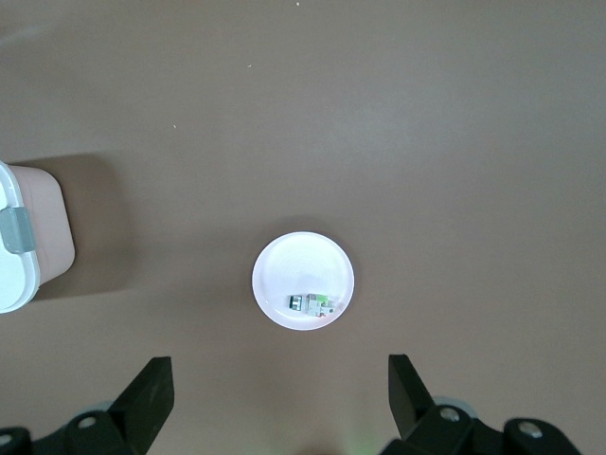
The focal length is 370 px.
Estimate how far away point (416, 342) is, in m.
0.696
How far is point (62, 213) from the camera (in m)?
0.643
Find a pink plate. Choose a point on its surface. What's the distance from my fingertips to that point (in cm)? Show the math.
Where the fingertips would meet: at (281, 362), depth ≈ 16.4 cm
Pink plate: at (275, 275), depth ≈ 67.4 cm
Ahead = object depth - fingertip depth = 67.4 - 16.4 = 51.0 cm
Right of the fingertips ≈ -4.4 cm
Down from the fingertips ≈ 2.5 cm
Total distance = sqrt(ahead^2 + right^2 + down^2) = sqrt(51.0^2 + (-4.4)^2 + 2.5^2) = 51.3 cm
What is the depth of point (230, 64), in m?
0.624
